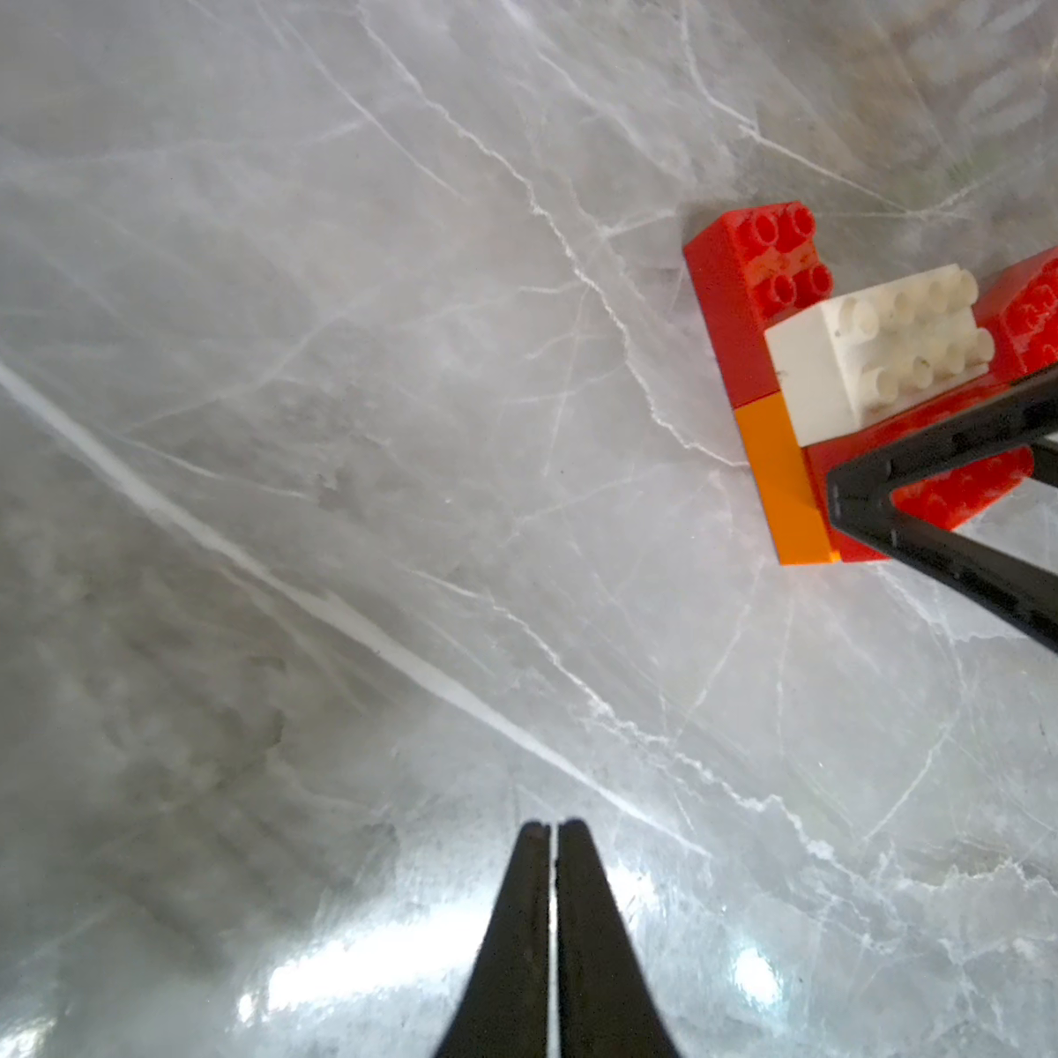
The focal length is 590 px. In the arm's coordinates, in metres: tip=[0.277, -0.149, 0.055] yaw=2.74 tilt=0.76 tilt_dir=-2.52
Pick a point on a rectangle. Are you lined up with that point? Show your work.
Rectangle: at (870, 357)
Where the gripper would land if it went straight down: (463, 790)
Offset right in the picture ≈ 0.093 m
Offset up in the picture ≈ 0.099 m
Picture right, in the arm's axes = (cos(yaw), sin(yaw)) = (cos(2.74), sin(2.74)) = (-0.920, 0.391)
Picture up, in the arm's axes = (-sin(yaw), cos(yaw)) = (-0.391, -0.920)
Move = offset right × picture right + offset up × picture up = 0.093 × (-0.920, 0.391) + 0.099 × (-0.391, -0.920) = (-0.124, -0.055) m
New position = tip + move = (0.277, -0.149) + (-0.124, -0.055) = (0.153, -0.204) m
Distance to move = √((-0.124)² + (-0.055)²) = 0.136 m
Lined up (within 0.02 m)? 0.136 ≥ 0.02, so no
